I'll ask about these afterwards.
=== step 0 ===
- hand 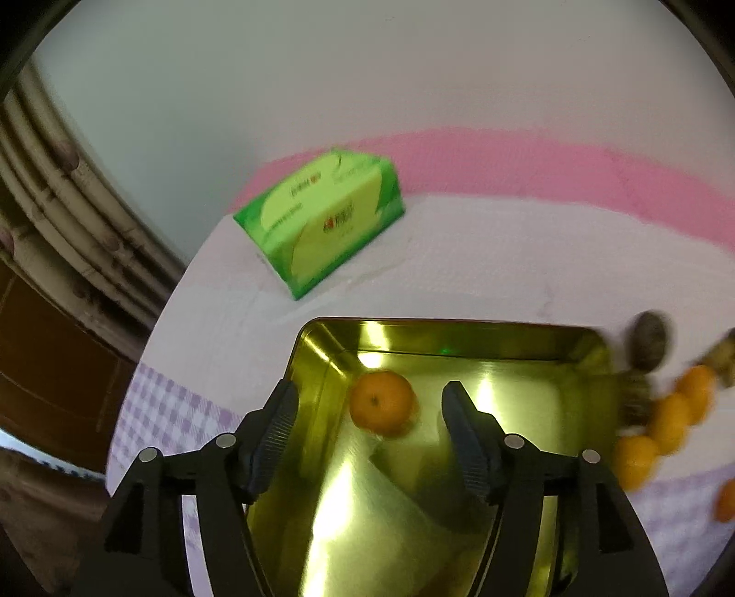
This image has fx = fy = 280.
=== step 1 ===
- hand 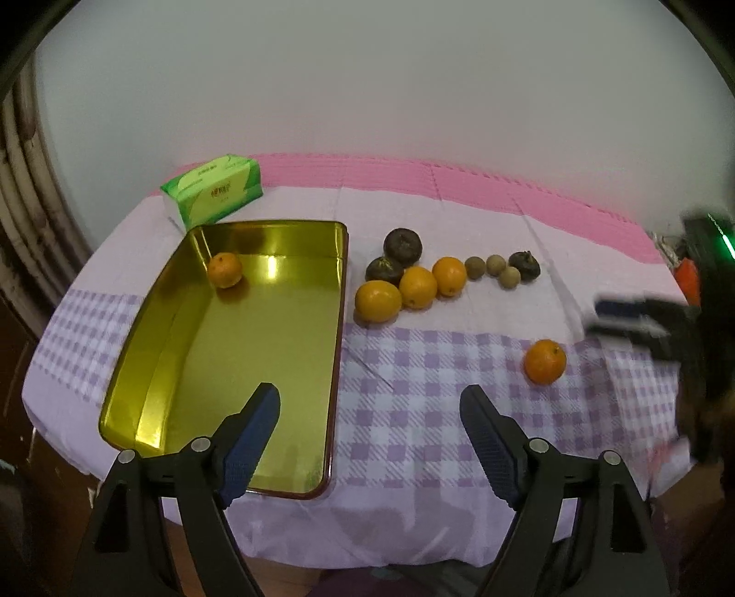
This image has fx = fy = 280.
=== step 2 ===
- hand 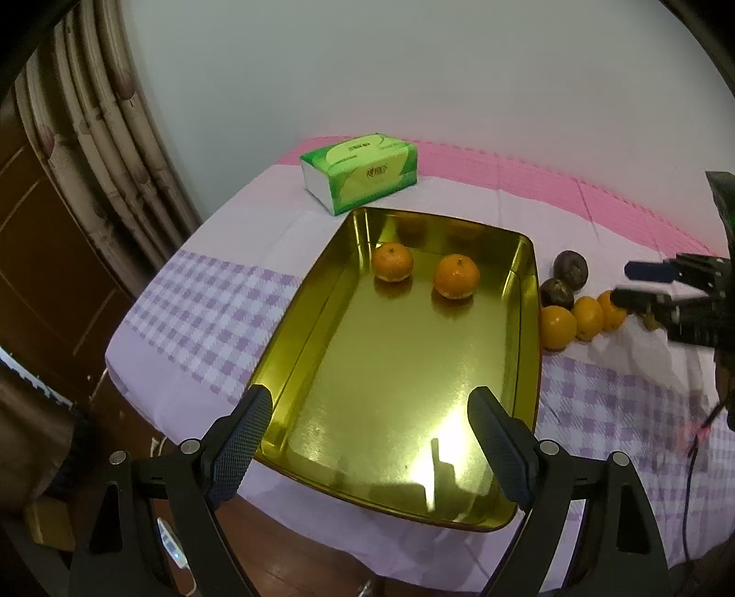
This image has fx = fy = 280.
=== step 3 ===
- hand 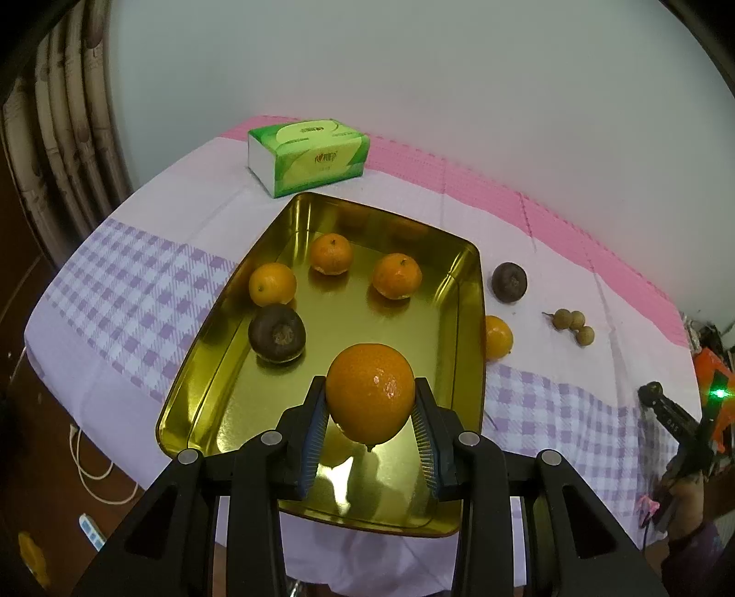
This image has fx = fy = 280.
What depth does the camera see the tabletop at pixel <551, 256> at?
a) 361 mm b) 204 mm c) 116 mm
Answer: a
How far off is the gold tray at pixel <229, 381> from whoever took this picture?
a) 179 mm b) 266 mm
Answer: a
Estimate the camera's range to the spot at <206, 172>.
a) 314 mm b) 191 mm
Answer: a
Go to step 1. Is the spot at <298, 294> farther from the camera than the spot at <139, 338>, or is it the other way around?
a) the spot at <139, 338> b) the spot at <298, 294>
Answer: b
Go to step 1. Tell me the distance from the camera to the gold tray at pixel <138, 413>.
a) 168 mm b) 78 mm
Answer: a
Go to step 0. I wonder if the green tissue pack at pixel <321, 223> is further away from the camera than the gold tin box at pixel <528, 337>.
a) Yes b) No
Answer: a
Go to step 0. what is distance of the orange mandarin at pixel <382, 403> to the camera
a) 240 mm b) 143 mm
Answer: b
